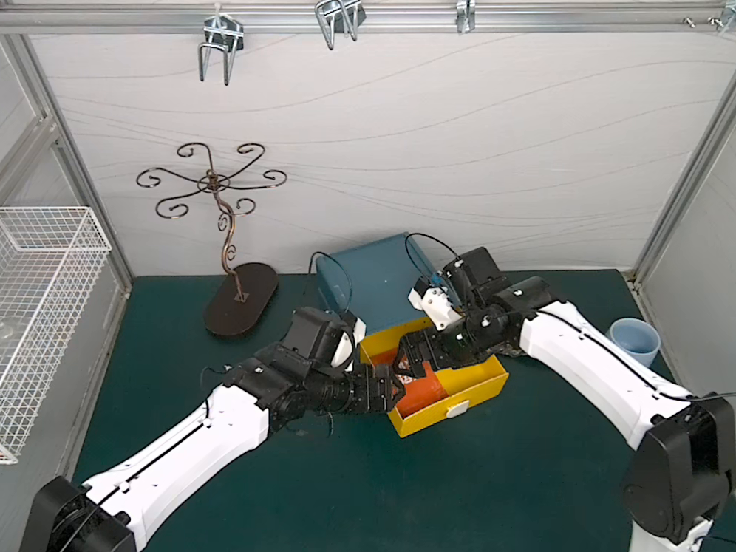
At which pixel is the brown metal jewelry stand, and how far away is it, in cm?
(244, 292), 117.0 cm
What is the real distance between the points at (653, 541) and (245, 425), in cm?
43.0
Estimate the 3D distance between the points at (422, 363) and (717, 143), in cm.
71.5
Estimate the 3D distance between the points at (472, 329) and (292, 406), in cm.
27.7
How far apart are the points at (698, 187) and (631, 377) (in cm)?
72.9
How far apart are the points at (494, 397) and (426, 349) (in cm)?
17.5
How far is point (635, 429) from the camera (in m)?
0.52
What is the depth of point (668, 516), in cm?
50.2
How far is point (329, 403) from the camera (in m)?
0.69
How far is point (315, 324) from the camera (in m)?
0.63
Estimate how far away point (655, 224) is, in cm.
116.7
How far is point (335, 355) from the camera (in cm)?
66.5
